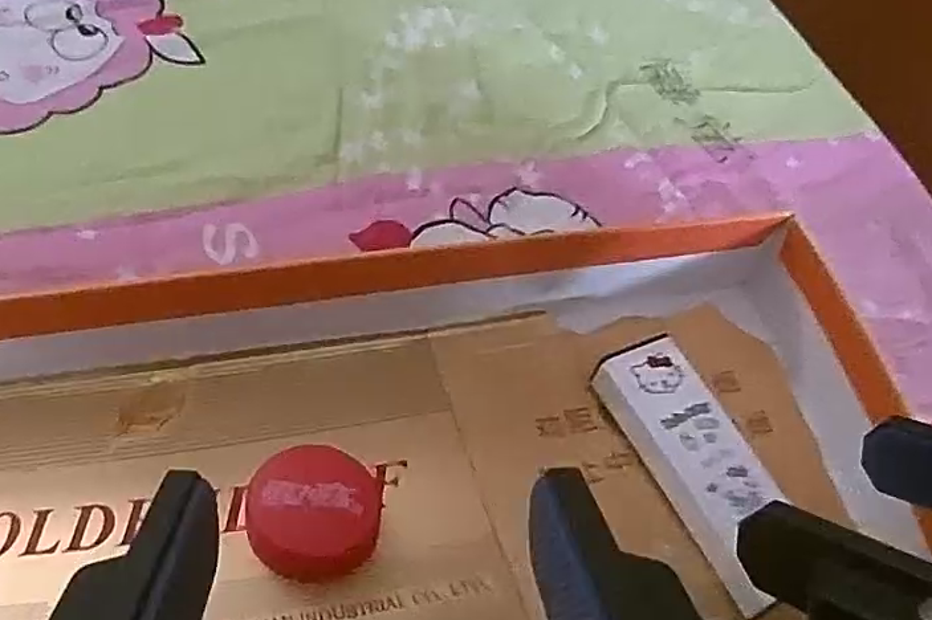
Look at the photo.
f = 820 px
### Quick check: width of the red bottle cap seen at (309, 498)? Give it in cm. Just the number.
2.9

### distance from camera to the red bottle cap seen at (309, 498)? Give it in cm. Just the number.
17.1

